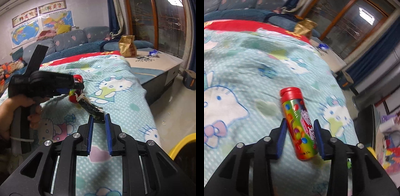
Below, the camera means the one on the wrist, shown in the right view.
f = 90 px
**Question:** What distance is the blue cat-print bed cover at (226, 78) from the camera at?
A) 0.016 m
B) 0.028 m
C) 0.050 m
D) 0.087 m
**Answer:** D) 0.087 m

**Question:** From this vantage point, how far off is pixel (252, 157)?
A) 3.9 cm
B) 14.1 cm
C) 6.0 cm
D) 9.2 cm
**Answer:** C) 6.0 cm

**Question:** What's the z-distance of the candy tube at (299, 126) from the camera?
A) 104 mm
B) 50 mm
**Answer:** A) 104 mm

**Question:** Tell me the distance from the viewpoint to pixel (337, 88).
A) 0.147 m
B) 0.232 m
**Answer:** B) 0.232 m

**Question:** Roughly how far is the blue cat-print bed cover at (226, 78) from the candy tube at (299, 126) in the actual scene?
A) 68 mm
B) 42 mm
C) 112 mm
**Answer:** C) 112 mm

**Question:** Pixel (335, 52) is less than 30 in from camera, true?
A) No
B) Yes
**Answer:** A) No

